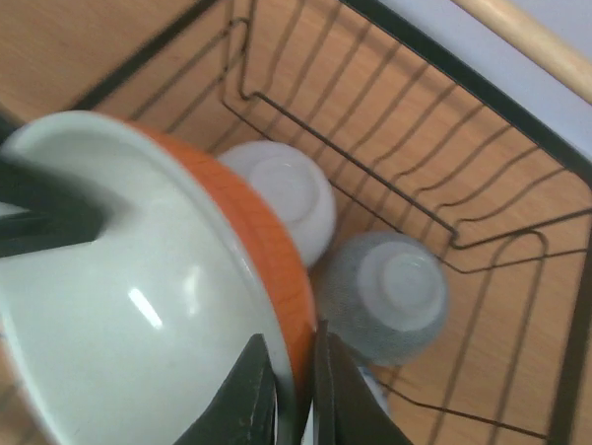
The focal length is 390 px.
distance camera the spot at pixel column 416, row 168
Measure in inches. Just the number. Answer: 17.0
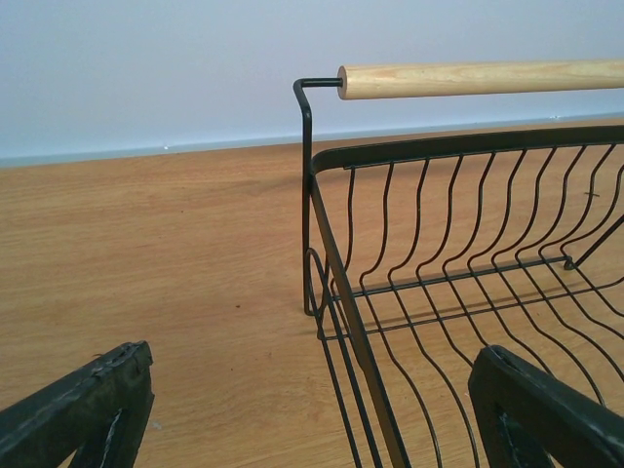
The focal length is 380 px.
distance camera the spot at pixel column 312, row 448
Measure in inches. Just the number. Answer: 10.2
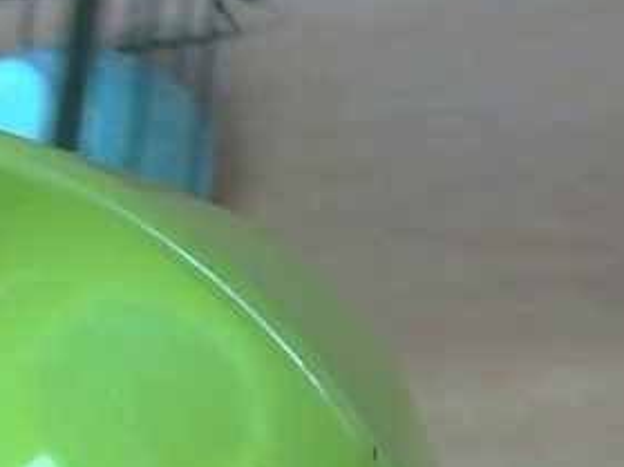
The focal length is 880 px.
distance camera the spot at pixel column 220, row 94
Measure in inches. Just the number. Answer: 16.1
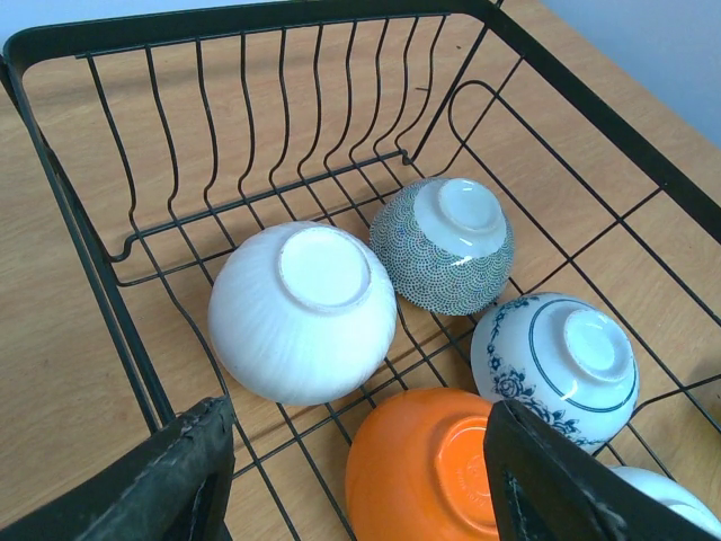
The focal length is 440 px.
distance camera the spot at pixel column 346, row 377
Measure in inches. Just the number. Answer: 9.9
